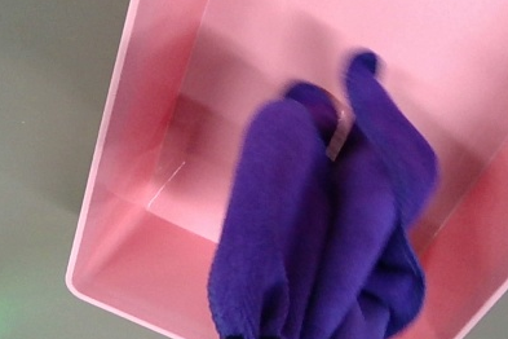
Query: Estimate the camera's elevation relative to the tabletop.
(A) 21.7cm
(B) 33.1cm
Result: B
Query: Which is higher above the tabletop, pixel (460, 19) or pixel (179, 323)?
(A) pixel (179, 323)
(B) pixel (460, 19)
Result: A
